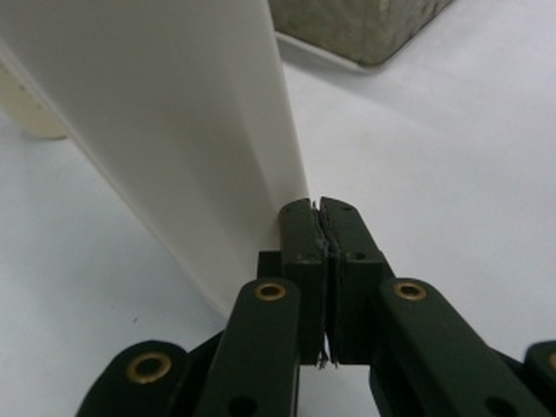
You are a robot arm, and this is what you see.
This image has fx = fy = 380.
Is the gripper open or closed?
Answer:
The gripper is closed.
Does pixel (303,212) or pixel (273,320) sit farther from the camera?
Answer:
pixel (303,212)
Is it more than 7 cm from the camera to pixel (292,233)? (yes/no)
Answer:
Yes
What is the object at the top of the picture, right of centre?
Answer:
a mottled grey-green boxy object
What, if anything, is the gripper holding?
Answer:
nothing visible
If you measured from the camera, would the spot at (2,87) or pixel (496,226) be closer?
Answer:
pixel (496,226)
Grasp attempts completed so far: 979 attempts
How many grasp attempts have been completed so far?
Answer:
979 attempts
